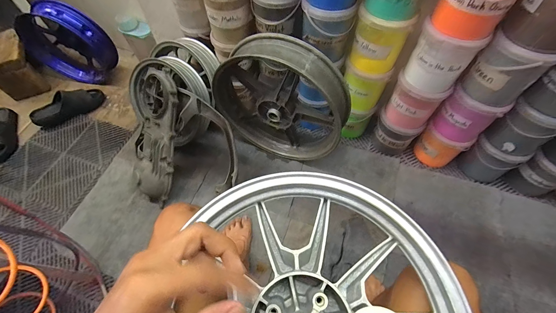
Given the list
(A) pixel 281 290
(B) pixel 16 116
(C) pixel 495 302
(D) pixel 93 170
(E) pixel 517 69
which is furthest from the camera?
(B) pixel 16 116

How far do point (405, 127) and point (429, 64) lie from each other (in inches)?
9.95

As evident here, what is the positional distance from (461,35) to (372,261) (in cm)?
57.6

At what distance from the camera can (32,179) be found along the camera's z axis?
1.007 meters

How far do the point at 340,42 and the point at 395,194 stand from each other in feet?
1.850

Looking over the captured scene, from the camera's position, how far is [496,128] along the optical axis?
82.2 centimetres

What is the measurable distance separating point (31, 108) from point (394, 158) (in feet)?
5.373

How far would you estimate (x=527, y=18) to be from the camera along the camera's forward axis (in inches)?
22.27

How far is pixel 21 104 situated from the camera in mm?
1225

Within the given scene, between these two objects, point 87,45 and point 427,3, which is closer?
point 427,3

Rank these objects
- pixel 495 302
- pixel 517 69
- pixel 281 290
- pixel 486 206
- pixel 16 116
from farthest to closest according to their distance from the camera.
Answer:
pixel 16 116 → pixel 486 206 → pixel 495 302 → pixel 517 69 → pixel 281 290

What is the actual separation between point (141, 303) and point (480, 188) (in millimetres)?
1152

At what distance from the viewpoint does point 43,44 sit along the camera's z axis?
1163 mm

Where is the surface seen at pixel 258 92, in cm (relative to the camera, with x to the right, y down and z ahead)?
(-6.7, -21.5, 87.8)

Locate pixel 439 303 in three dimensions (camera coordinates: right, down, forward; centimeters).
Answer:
(19.4, 17.7, 31.3)

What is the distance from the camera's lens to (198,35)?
37.58 inches

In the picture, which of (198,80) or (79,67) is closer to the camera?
(198,80)

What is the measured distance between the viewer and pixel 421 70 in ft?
2.366

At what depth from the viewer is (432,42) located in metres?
0.662

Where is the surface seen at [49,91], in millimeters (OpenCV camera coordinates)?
(-1108, -317, 1257)

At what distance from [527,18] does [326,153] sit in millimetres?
579

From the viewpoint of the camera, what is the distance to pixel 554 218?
0.903 metres

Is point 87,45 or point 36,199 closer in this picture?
point 36,199
